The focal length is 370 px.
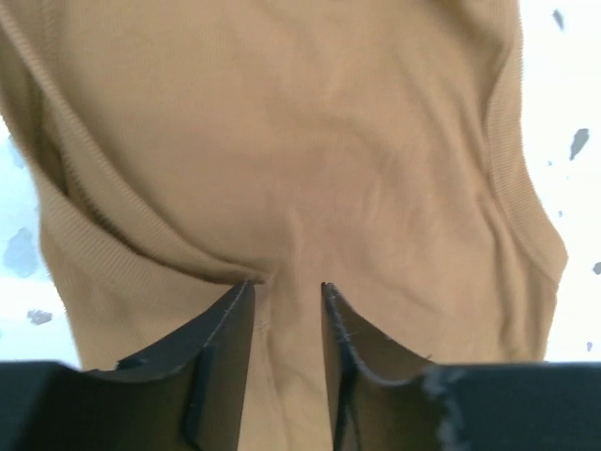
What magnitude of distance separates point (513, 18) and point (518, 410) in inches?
9.79

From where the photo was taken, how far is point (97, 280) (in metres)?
0.163

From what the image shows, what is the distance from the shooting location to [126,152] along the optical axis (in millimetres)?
164

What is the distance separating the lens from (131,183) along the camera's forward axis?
0.167 m

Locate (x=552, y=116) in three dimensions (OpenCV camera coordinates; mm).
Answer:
(159, -73, 235)

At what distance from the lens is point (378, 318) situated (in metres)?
0.218

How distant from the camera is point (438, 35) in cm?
20.0

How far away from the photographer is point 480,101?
21.5 cm

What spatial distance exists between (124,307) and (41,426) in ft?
0.497

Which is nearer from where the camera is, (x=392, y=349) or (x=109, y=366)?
(x=392, y=349)

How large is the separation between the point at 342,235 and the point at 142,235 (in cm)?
10.0

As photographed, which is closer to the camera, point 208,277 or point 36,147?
point 36,147

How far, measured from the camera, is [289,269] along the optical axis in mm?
192

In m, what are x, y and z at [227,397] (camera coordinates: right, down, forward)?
(-0.021, 0.045, 0.097)

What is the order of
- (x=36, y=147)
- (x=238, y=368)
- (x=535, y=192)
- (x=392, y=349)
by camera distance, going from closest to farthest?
(x=392, y=349) < (x=238, y=368) < (x=36, y=147) < (x=535, y=192)

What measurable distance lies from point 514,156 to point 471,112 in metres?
0.042

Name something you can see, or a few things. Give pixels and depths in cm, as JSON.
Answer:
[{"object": "tan cloth", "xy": [300, 141], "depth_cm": 18.3}]

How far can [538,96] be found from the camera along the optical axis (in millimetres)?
229
